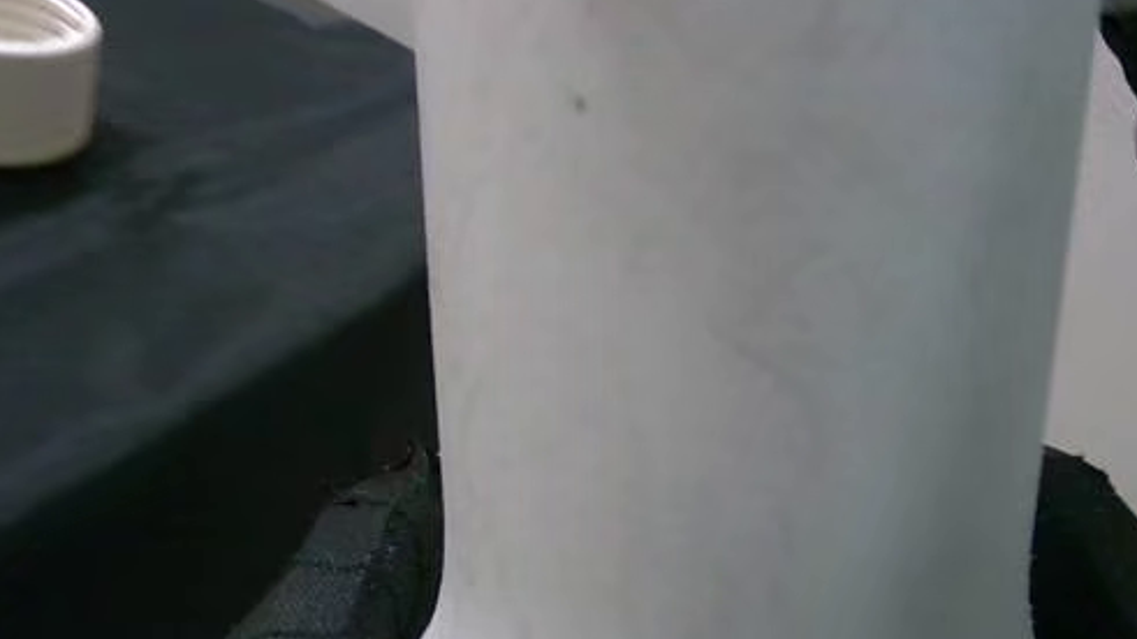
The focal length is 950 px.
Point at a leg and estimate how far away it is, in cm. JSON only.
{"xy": [749, 387], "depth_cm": 5.3}
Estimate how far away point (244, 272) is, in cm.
33.3
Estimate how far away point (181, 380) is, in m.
0.282
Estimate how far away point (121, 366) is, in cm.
27.8
